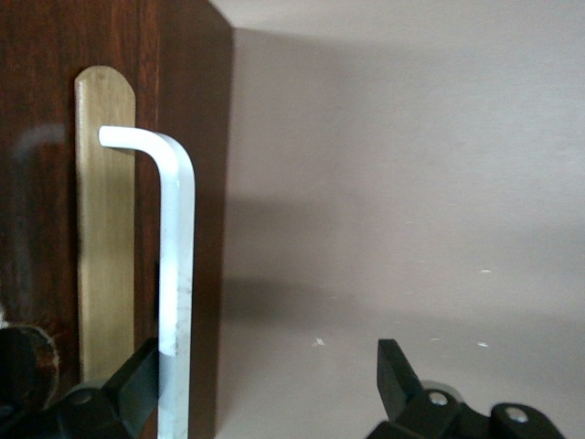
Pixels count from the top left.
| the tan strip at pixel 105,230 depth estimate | 14.7 cm |
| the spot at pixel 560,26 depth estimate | 22.2 cm |
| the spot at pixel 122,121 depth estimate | 14.9 cm |
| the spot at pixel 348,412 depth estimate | 28.6 cm |
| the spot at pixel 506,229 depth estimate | 24.3 cm |
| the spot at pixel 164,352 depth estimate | 13.9 cm |
